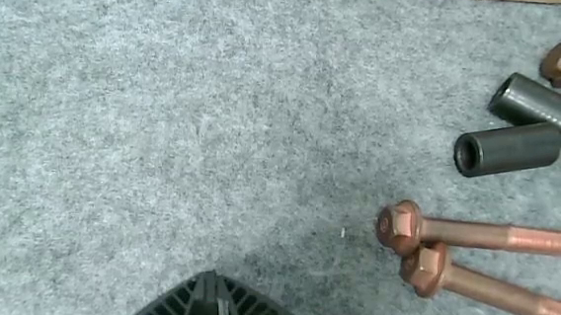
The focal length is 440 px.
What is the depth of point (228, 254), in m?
0.167
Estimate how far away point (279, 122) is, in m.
0.188
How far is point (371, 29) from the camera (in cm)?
21.0
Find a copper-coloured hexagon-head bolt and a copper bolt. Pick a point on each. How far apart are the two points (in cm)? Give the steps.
Copper-coloured hexagon-head bolt: pixel (551, 64), depth ≈ 19.7 cm
Copper bolt: pixel (404, 228), depth ≈ 15.7 cm
Gap in the image plane ≈ 10.7 cm
Depth gap = 19.7 − 15.7 = 4.0 cm
Distance = √(gap in the image plane² + depth gap²) = √(10.7² + 4.0²) = 11.4 cm
